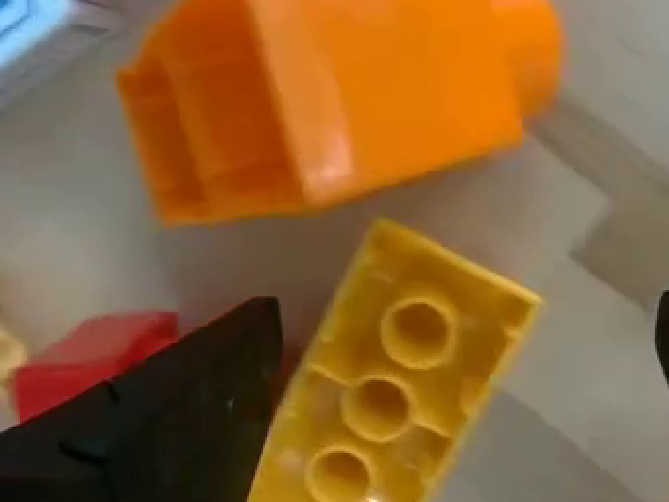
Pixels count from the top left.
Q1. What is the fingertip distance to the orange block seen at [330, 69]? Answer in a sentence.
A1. The Euclidean distance from the gripper fingertips to the orange block seen at [330, 69] is 5.4 cm.

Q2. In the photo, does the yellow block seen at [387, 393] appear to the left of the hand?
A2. yes

